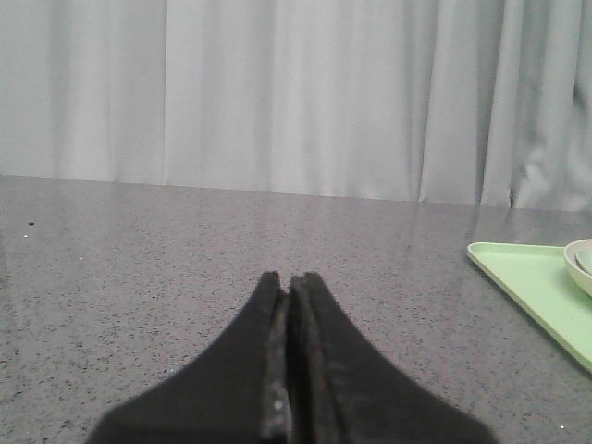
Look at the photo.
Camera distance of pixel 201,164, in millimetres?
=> 766mm
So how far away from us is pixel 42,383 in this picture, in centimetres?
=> 26.5cm
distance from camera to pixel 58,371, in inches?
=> 10.9in
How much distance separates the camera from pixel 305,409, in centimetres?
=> 8.3cm
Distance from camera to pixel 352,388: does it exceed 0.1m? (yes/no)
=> no
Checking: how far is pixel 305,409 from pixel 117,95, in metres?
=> 0.742m
